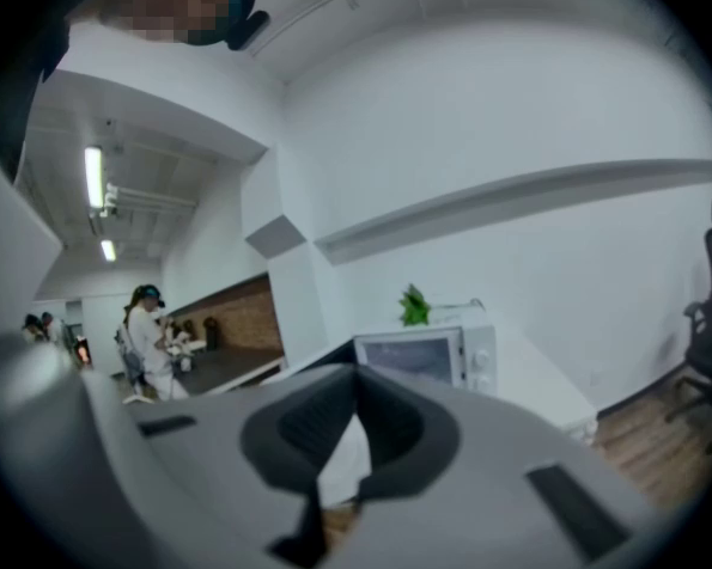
Do you have the microwave in sight? Answer: Yep.
What's the range from the camera to the small green plant seen at (413,303)? Answer: Around 56.3 centimetres.
in the picture how much farther away the spot at (210,246) is than the spot at (285,116) Answer: Around 71.5 centimetres.
